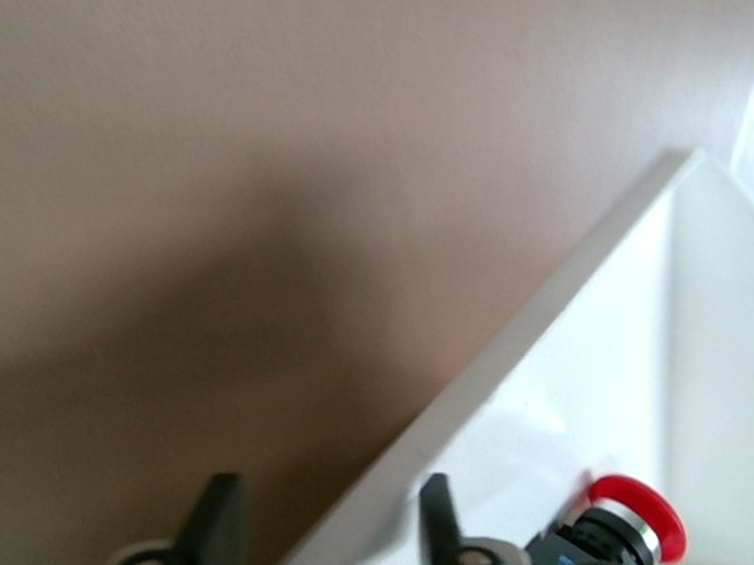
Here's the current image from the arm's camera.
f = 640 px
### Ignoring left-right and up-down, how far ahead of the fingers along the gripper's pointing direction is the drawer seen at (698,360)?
~0.157 m

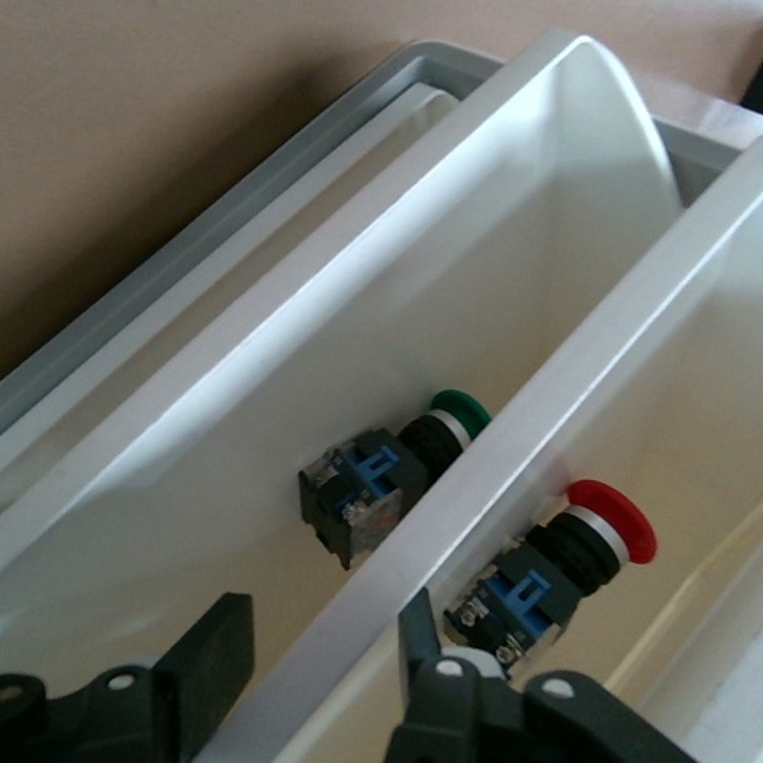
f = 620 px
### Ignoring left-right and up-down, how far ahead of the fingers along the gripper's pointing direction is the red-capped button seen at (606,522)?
~0.060 m

